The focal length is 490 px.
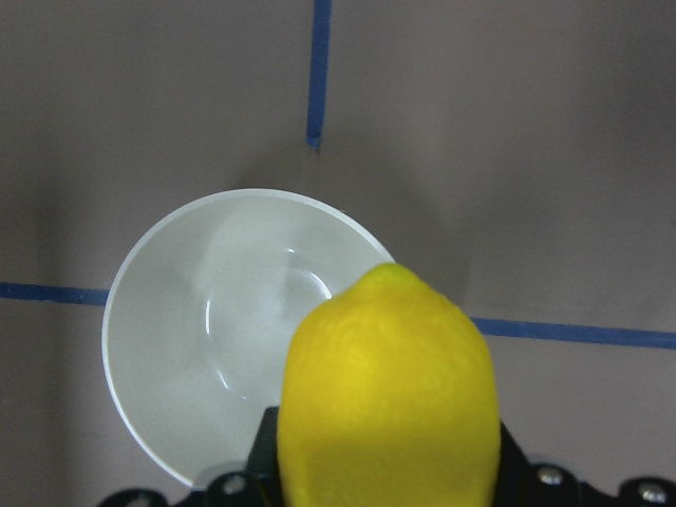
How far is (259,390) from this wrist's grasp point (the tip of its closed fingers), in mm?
153

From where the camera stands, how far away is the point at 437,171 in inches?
11.17

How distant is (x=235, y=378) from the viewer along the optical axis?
0.30 meters

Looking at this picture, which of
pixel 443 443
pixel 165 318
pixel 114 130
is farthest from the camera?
pixel 114 130

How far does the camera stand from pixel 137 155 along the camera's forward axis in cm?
29.4

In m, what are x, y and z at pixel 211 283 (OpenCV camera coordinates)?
(-0.075, 0.018, 0.288)

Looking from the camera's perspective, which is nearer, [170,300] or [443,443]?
[443,443]

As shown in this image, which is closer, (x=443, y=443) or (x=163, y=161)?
(x=443, y=443)

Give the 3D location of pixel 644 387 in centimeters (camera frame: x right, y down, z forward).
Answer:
(18.1, 7.9, 29.0)

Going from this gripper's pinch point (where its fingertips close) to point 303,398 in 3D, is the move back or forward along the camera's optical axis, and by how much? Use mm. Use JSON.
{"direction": "back", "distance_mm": 35}

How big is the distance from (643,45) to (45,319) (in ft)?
1.28

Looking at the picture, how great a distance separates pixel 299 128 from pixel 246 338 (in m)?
0.13

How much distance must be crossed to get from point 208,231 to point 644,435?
11.09 inches

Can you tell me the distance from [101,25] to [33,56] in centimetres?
4.7

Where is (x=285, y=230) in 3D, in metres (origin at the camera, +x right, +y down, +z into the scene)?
(-0.031, -0.013, 0.276)

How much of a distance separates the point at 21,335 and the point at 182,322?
0.391 feet

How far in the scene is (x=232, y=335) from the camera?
0.30 m

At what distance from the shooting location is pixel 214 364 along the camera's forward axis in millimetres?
293

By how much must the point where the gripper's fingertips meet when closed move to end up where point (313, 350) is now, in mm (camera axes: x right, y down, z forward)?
(-19, -32, -30)

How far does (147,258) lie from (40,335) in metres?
0.13

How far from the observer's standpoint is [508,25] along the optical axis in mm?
273

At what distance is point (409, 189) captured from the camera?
286 millimetres

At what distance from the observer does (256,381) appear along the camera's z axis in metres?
0.30

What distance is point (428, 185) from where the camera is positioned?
0.935 ft

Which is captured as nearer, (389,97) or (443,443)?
(443,443)

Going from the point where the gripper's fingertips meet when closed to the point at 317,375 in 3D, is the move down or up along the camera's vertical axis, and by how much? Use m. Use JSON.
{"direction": "up", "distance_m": 0.026}

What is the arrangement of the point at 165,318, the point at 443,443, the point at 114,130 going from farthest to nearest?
the point at 114,130
the point at 165,318
the point at 443,443
